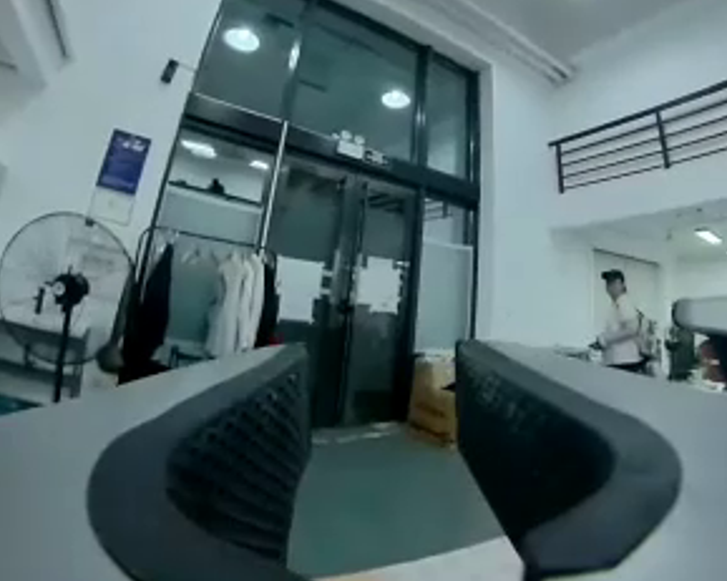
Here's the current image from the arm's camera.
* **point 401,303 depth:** 4.44 m
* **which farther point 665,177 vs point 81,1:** Point 665,177
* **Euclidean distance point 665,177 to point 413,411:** 4.20 m
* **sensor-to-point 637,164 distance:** 4.26 m
